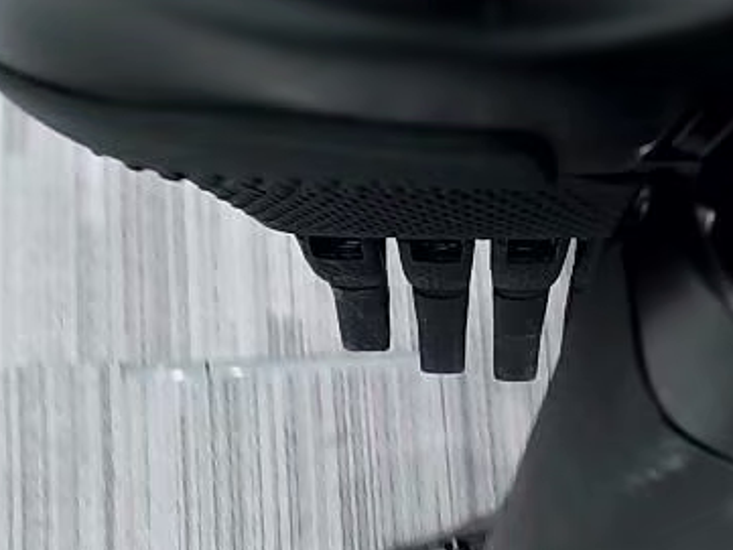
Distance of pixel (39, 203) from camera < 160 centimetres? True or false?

true

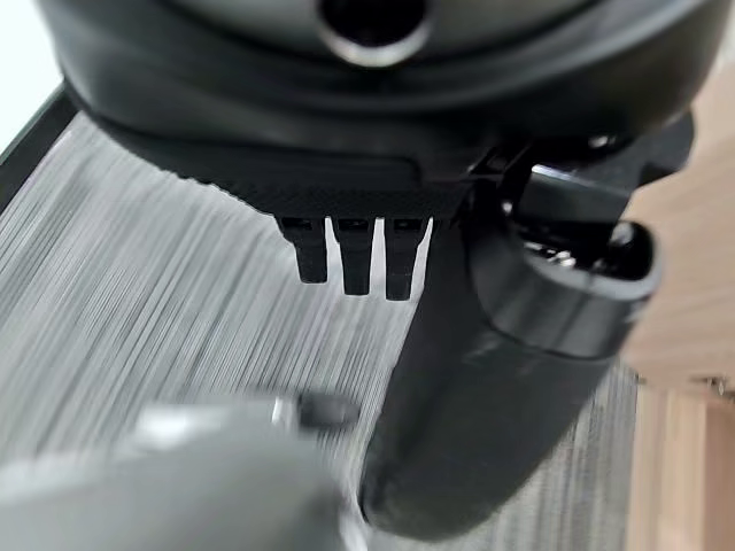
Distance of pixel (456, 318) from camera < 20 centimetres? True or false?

true

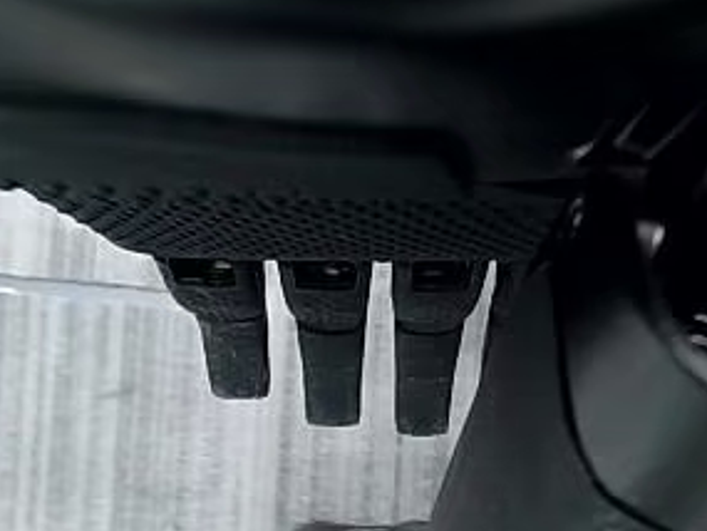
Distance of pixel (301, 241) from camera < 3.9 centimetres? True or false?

false

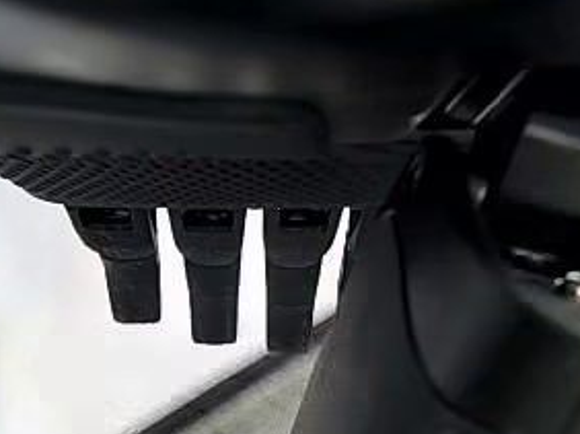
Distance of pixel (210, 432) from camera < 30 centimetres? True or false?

false

